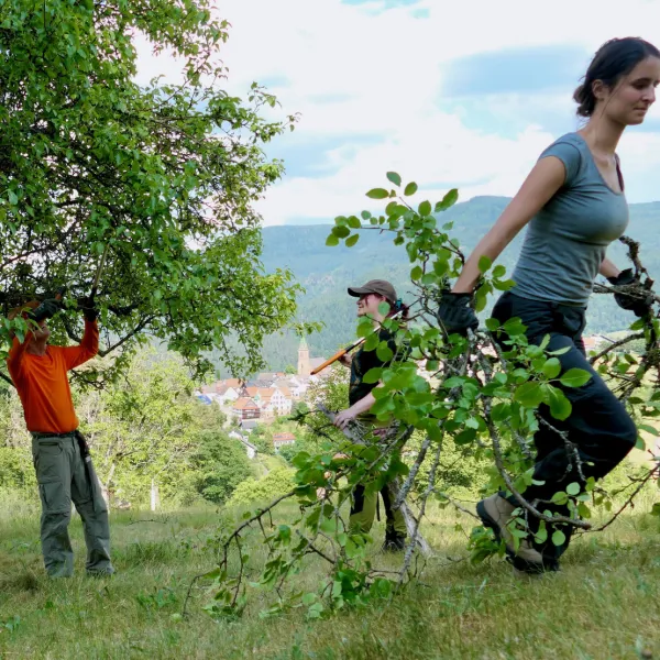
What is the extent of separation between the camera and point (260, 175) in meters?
12.6

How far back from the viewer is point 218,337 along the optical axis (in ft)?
29.2

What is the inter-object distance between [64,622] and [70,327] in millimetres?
5597

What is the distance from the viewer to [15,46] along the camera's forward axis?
20.7 ft

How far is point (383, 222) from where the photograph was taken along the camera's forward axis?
2.96m

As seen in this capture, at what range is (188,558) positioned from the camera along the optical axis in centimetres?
724

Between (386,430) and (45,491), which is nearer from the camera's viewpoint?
(386,430)

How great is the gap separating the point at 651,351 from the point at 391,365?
1.75 metres

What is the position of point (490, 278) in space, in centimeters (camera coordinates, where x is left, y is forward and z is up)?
(-62, 299, 20)

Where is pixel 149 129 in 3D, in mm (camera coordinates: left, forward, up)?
(2266, 9742, 2514)

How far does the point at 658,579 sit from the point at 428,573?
1.74 meters

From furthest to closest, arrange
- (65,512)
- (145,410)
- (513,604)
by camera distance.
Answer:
1. (145,410)
2. (65,512)
3. (513,604)

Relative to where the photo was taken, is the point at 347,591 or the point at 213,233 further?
the point at 213,233

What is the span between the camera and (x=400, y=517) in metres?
6.64

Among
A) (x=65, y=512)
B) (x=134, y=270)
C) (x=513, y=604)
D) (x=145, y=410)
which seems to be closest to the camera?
(x=513, y=604)

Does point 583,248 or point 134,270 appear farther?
point 134,270

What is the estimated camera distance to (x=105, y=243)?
23.4 ft

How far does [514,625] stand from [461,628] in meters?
0.23

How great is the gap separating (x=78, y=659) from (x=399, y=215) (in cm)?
271

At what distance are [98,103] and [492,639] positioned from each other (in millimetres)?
6202

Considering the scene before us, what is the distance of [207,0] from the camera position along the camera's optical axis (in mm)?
10586

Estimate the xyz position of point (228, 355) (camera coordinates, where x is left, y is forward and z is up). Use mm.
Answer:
(1559, 11922, -396)

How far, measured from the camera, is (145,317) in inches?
404
